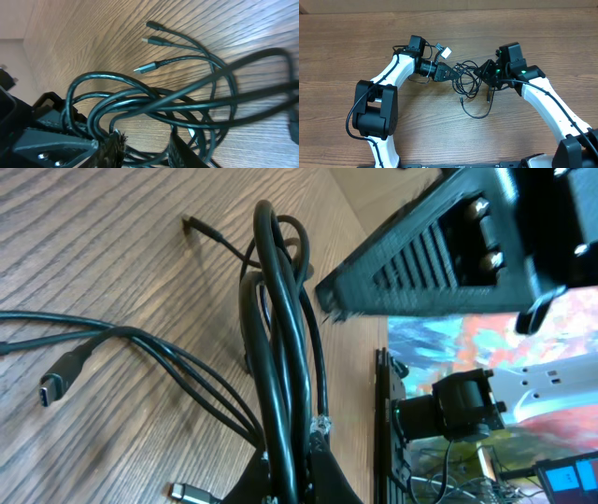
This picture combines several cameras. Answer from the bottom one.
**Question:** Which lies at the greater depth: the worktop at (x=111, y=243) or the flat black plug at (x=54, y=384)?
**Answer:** the worktop

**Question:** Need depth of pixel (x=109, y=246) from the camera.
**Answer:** 209 mm

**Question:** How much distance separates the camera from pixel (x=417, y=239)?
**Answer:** 119 mm

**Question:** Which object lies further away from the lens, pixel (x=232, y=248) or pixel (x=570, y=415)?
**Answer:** pixel (x=570, y=415)

